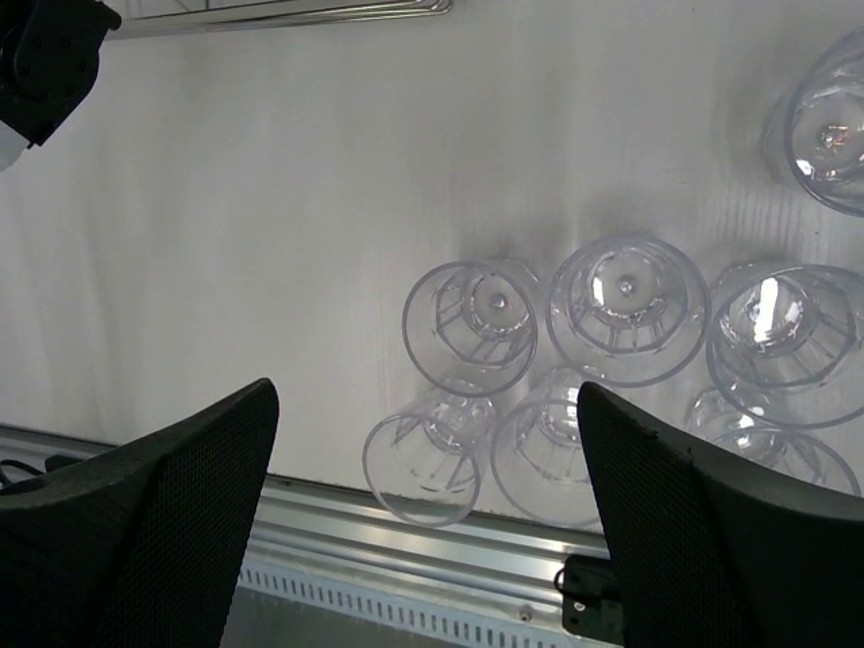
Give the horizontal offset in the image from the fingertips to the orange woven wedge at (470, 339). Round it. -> No orange woven wedge in view.
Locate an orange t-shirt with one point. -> Not visible.
